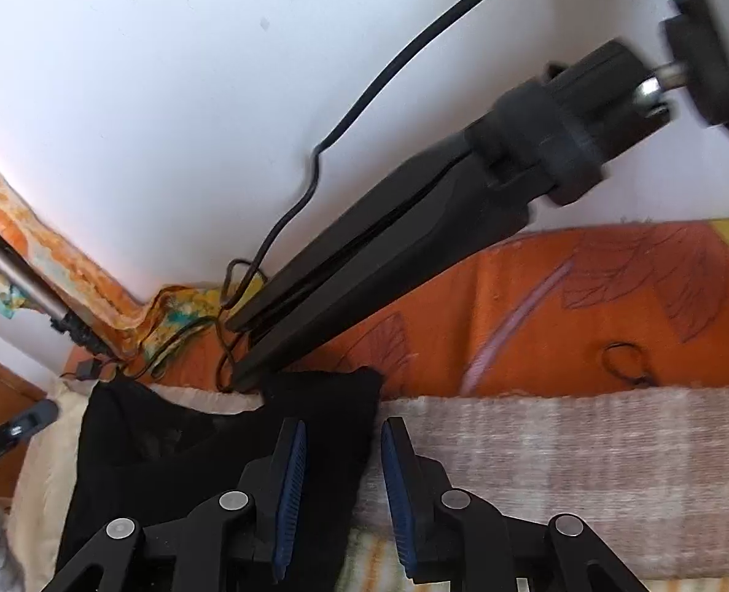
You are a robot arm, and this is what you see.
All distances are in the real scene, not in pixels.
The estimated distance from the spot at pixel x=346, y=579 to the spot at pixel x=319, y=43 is 0.175 m.
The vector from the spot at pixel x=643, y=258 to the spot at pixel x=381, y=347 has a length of 0.114 m.
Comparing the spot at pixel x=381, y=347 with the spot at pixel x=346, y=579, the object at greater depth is the spot at pixel x=381, y=347.
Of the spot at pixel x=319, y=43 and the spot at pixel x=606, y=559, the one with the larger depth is the spot at pixel x=319, y=43.
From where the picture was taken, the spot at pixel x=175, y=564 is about 0.054 m away.
